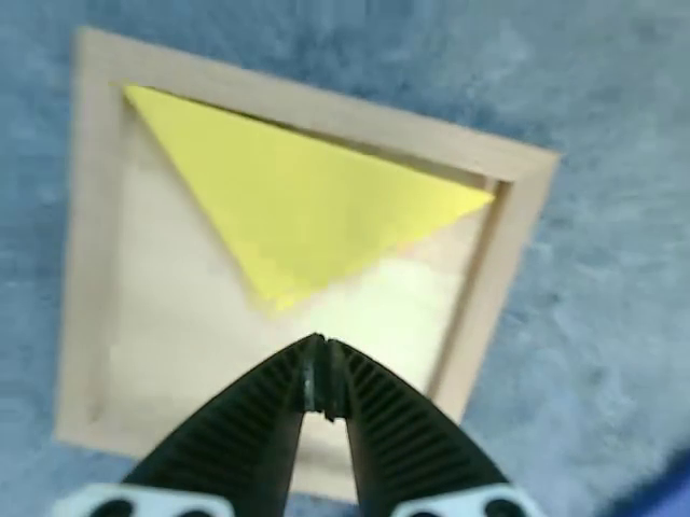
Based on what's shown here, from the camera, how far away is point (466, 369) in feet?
0.48

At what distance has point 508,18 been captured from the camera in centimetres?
12.1

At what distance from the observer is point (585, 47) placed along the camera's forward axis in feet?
0.41

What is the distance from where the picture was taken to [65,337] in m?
0.14

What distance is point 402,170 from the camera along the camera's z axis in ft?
0.41

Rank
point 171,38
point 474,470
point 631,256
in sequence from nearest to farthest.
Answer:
point 474,470, point 171,38, point 631,256

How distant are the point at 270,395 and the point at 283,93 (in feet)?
0.23

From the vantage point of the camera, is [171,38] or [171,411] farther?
[171,411]

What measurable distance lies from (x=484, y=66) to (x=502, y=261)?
51mm

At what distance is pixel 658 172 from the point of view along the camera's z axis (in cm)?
13.4

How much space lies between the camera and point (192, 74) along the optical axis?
117mm

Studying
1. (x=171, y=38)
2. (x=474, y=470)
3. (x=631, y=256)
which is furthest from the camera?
(x=631, y=256)

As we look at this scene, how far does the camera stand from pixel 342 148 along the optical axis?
4.93 inches

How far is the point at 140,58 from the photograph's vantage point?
0.379 ft

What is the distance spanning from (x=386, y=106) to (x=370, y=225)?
31 mm

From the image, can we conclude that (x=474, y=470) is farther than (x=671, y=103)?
No

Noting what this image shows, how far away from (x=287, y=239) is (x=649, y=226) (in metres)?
0.10

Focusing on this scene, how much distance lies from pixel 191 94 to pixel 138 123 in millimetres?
18

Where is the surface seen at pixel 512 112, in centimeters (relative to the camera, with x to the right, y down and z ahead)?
(4.1, -3.9, 12.9)

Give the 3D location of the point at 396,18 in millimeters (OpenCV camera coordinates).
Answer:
(10, -59, 121)

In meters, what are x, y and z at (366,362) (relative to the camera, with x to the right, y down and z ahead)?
(0.002, 0.023, 0.110)

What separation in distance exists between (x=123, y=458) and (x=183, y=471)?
10.3cm
